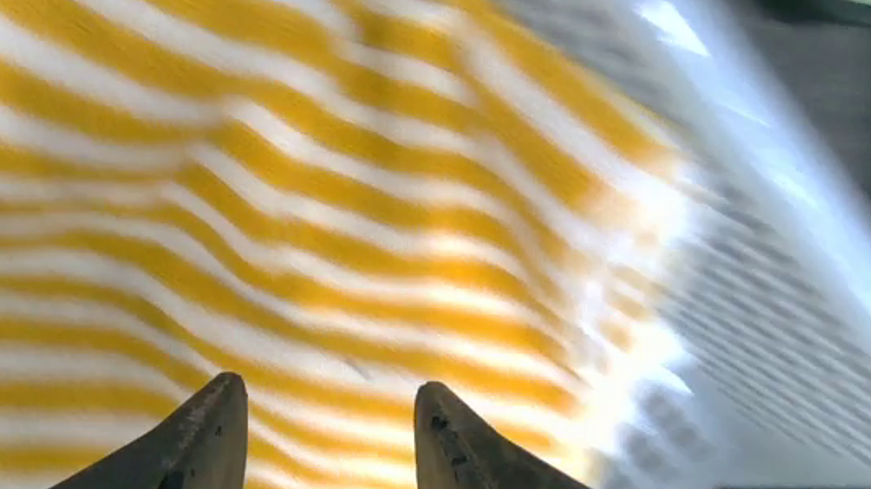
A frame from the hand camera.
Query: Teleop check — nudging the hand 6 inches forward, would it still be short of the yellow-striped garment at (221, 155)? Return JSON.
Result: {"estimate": false}
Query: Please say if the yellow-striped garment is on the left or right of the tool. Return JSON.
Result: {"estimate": "left"}
